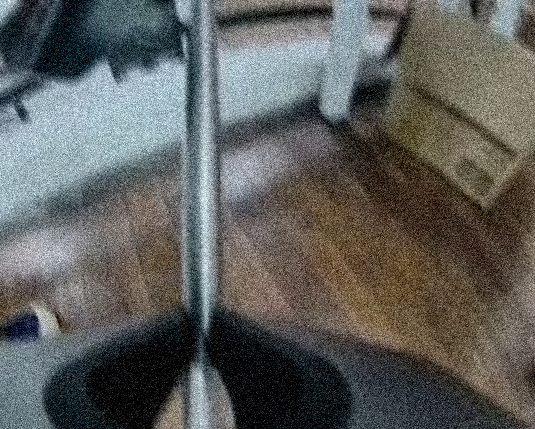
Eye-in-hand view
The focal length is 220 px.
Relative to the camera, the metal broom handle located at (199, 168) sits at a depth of 100 millimeters.
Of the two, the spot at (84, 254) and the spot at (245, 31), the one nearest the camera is the spot at (84, 254).
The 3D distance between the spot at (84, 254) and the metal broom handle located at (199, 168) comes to 334 millimeters.
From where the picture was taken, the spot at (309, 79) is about 562 millimeters away.
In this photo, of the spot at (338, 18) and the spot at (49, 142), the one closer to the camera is the spot at (49, 142).
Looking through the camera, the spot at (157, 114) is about 403 millimeters away.
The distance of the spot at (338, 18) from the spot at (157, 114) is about 408 millimeters.
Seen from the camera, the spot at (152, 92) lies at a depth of 374 millimeters.
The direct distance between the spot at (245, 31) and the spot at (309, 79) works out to 212 millimeters.
